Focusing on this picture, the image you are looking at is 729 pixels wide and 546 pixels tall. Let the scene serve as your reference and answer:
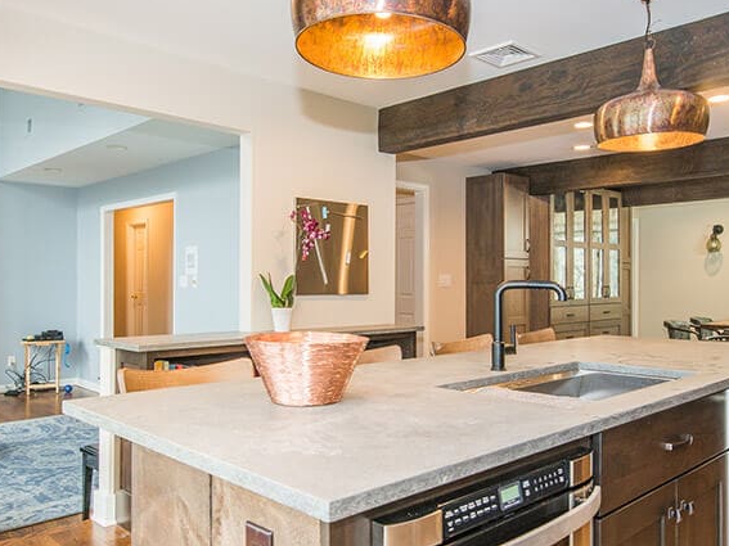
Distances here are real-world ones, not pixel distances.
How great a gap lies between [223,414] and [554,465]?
0.74m

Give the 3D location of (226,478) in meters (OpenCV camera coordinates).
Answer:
(-0.23, 0.35, 1.11)

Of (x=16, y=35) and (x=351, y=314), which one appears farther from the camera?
(x=351, y=314)

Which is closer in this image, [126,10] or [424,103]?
[126,10]

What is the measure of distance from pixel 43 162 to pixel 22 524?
12.5 ft

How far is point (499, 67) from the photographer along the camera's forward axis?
146 inches

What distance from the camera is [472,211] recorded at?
21.1 feet

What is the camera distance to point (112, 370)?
3339 mm

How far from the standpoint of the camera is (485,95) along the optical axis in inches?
155

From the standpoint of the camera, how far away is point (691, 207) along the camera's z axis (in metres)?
8.46

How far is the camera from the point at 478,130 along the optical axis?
401 centimetres

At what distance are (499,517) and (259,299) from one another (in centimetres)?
294

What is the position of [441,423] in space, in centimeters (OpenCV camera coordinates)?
(17, 33, 142)

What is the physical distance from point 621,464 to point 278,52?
284 cm

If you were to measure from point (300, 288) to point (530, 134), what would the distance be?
88.7 inches

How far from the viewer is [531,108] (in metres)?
3.68

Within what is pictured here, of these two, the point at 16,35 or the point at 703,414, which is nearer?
the point at 703,414

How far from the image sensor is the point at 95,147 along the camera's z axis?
213 inches

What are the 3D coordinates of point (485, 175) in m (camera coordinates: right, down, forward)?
(1.22, -0.97, 6.47)

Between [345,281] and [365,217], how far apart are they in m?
0.49

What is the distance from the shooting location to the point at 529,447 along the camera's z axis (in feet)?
4.12

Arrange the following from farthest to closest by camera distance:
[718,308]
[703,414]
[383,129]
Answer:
[718,308] > [383,129] > [703,414]

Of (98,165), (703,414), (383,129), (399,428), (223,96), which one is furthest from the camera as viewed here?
(98,165)
